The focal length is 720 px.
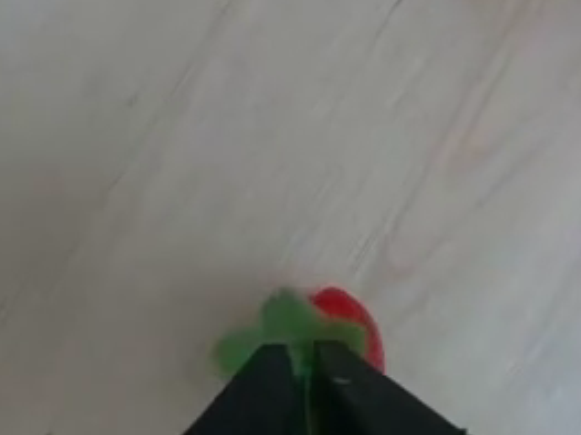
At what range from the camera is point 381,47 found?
14.2 cm

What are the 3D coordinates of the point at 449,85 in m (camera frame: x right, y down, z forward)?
(0.031, -0.026, 0.149)

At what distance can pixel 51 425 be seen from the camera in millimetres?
116

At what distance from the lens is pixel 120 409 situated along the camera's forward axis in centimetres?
12.1

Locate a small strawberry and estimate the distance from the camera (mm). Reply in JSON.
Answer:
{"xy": [341, 319], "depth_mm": 137}

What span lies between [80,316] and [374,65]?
0.239 feet

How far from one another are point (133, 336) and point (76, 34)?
0.052 metres

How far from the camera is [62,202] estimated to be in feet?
0.380

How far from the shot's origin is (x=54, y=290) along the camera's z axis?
0.115m

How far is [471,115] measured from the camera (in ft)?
0.498

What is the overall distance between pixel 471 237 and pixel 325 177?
36 mm

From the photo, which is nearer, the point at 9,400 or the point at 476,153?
the point at 9,400

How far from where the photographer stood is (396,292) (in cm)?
14.5

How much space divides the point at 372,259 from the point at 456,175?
1.01 inches

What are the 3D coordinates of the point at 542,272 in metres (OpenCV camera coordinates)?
(0.054, 0.012, 0.161)

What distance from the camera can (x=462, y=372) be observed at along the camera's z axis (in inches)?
6.01

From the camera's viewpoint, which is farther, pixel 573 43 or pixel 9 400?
pixel 573 43
